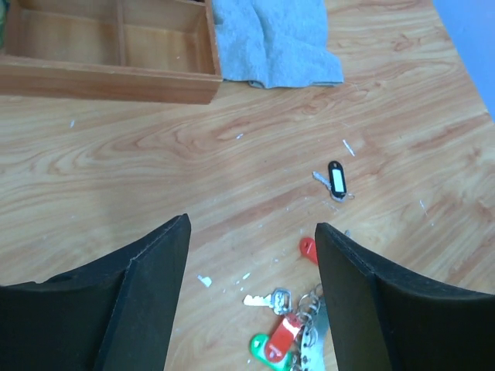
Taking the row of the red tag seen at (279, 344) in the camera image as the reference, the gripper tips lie above it.
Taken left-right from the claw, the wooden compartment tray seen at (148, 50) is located 0.115 meters to the left.
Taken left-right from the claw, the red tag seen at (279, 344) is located 0.028 meters to the right.
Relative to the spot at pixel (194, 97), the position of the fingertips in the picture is lower.
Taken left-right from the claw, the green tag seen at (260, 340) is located 0.009 meters to the right.
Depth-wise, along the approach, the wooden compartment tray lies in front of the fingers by 0.233 meters.
